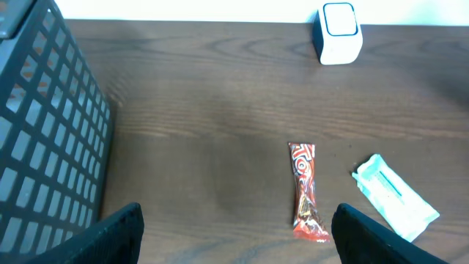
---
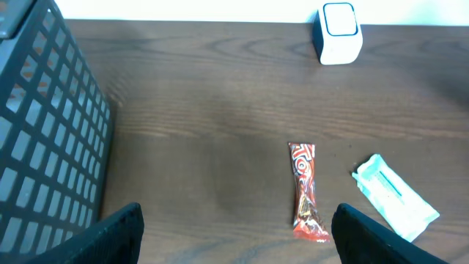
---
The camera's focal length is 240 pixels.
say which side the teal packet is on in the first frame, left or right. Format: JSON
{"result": "right"}
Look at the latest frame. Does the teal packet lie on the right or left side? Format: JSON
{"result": "right"}
